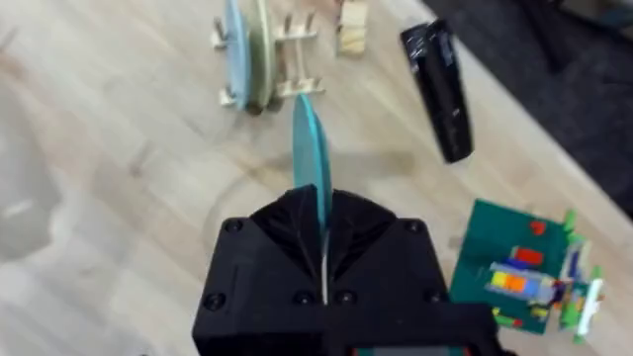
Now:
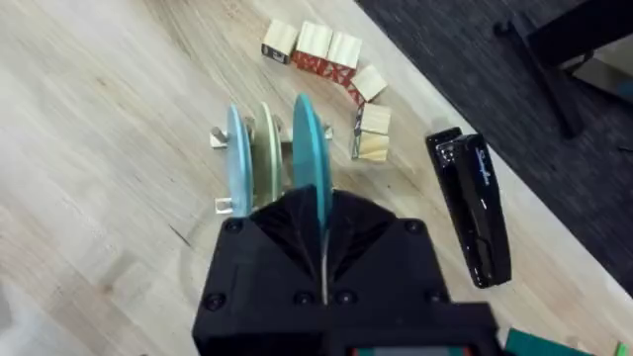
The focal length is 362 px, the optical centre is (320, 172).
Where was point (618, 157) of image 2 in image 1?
[604, 89]
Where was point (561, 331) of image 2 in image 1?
[519, 199]
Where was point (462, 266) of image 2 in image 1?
[430, 144]
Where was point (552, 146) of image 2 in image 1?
[539, 81]
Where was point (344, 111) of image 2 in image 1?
[327, 12]
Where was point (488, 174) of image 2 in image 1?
[450, 55]
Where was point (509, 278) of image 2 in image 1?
[472, 149]
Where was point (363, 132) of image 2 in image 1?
[343, 27]
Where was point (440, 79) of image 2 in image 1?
hidden
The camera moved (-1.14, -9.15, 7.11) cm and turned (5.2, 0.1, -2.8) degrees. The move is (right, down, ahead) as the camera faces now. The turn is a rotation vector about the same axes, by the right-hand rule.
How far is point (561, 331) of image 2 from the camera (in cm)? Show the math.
In image 1: (519, 199)
Lens distortion: small
Corrected for the turn = (519, 199) rotated by (-5.2, -0.1, 2.8) degrees = (518, 242)
Shift in y = 242 - 331 = -89 px
Pixels from centre = 242 - 172 = 70 px
Depth = (focal length · move down - pixels from centre · move ahead) / shift = (362 · (-9.15) - 70 · 7.11) / (-89) = (-3312.3 - 497.7) / (-89) = -3810 / (-89) = 42.8 cm
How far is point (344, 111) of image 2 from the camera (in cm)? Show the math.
In image 1: (327, 12)
Lens distortion: small
Corrected for the turn = (327, 12) rotated by (-5.2, -0.1, 2.8) degrees = (333, 50)
Shift in y = 50 - 111 = -61 px
Pixels from centre = 50 - 172 = -122 px
Depth = (focal length · move down - pixels from centre · move ahead) / shift = (362 · (-9.15) - (-122) · 7.11) / (-61) = (-3312.3 - (-867.42)) / (-61) = -2444.88 / (-61) = 40.1 cm
